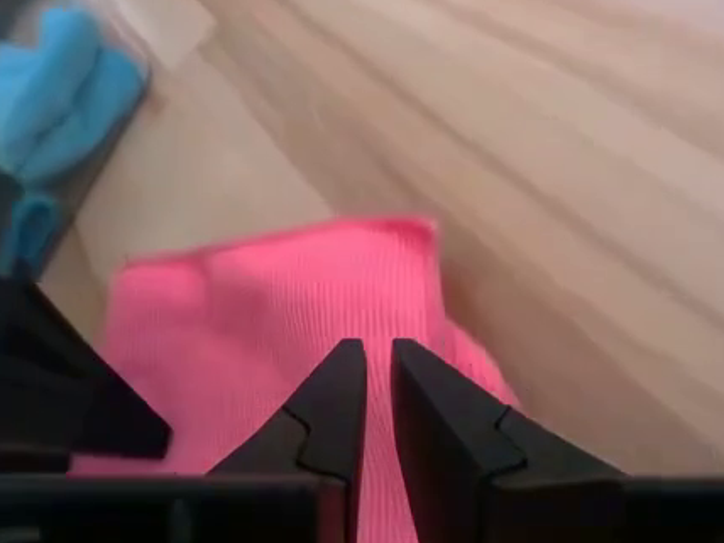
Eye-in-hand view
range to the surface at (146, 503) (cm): 3.5
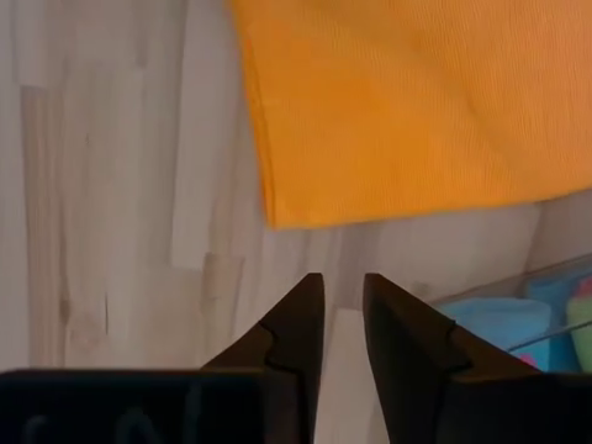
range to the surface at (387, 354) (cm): 8.3
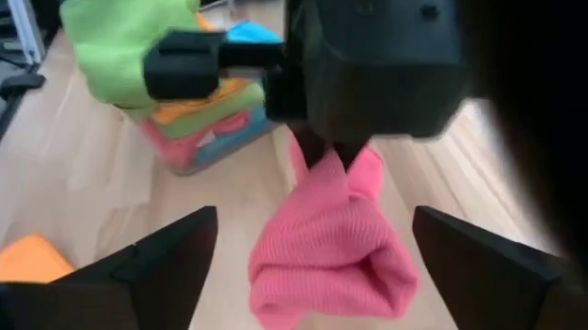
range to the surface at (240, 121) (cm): 31.5
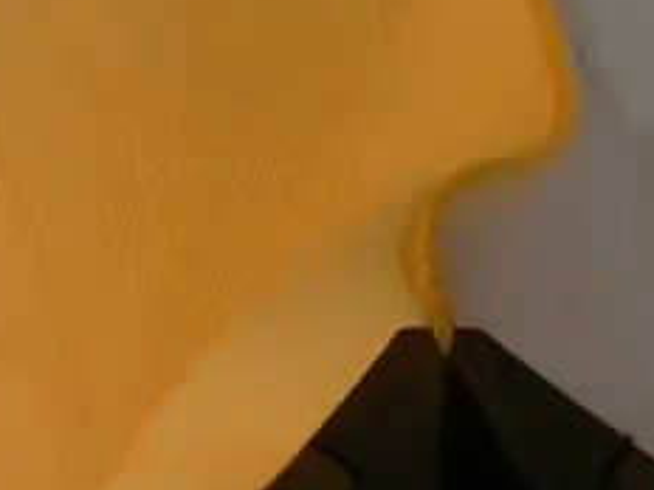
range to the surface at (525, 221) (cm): 23.5
